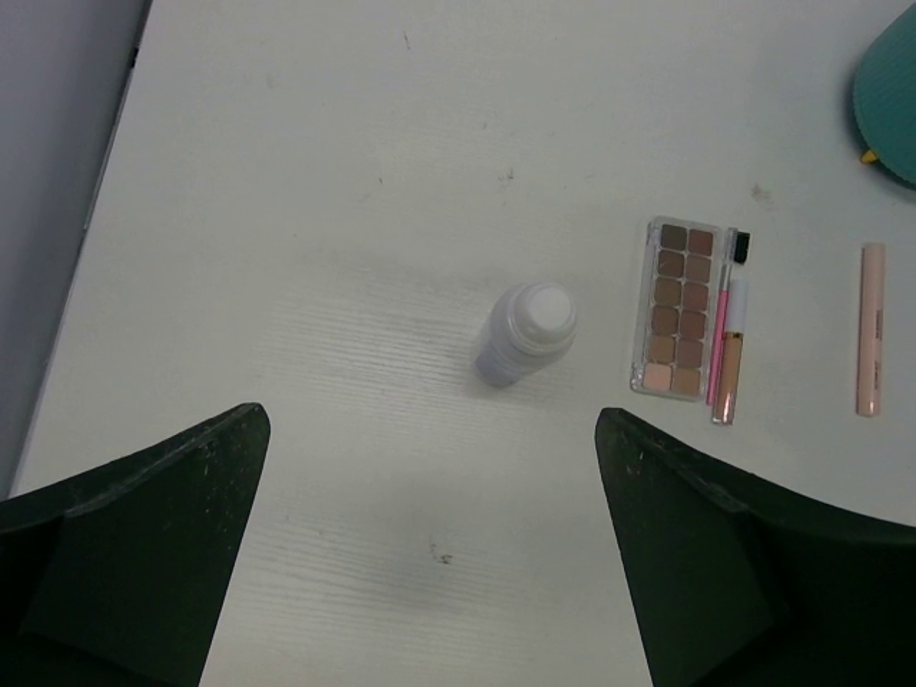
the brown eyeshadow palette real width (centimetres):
6
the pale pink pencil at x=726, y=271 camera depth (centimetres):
41
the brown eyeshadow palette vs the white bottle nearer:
white bottle
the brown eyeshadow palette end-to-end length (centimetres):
13
